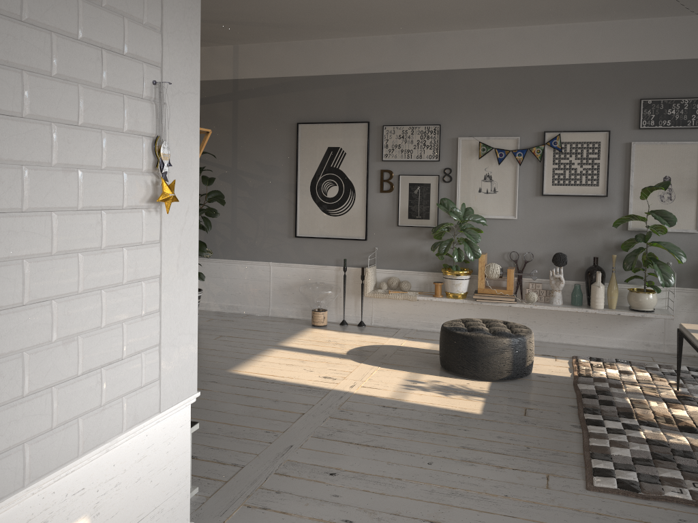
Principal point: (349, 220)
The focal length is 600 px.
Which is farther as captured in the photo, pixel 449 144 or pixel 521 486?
pixel 449 144

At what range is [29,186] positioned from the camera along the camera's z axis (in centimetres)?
155

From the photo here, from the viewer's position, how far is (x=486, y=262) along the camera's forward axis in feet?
19.0

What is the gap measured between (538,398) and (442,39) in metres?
3.57

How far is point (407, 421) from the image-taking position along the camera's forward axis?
367 centimetres

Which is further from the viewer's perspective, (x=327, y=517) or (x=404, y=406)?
(x=404, y=406)

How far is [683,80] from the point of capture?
533 cm

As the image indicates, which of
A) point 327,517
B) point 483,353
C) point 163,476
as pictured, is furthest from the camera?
point 483,353

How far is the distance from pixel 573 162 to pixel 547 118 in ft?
1.59

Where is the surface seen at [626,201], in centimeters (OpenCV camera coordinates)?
(253, -17, 551)

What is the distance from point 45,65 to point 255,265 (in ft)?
17.2

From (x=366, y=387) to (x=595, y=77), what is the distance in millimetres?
3542

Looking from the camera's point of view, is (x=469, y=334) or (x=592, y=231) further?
(x=592, y=231)

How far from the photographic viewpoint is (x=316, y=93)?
6.43 m

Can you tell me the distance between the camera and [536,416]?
12.4 feet

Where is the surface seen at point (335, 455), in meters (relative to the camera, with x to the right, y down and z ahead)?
(-0.07, 1.24, 3.17)

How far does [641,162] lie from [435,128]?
191cm

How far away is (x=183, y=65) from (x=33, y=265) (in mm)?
931

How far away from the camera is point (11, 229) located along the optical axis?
150 cm

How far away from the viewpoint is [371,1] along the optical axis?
5073 millimetres

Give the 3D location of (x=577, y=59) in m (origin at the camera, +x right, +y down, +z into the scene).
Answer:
(2.12, -1.49, 5.60)

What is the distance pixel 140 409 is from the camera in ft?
6.58

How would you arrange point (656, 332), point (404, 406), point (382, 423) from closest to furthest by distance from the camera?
point (382, 423), point (404, 406), point (656, 332)
